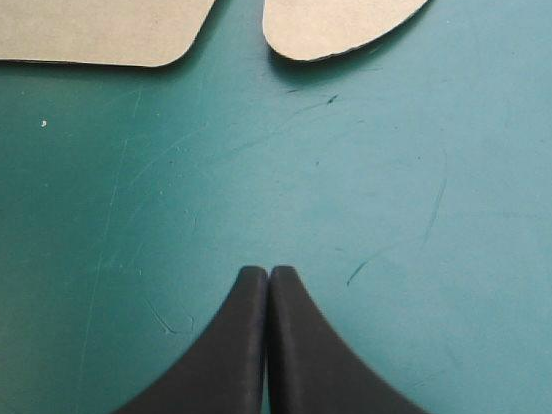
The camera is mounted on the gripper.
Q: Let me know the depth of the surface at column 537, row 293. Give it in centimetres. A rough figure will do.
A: 20 centimetres
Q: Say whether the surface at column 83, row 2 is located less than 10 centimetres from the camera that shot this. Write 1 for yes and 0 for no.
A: 0
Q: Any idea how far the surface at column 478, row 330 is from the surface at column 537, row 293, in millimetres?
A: 27 millimetres
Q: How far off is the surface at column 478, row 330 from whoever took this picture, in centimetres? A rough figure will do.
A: 20 centimetres
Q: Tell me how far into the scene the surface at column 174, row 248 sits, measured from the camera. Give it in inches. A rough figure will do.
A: 8 inches
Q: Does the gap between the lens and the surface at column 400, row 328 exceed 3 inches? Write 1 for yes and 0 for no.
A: 1
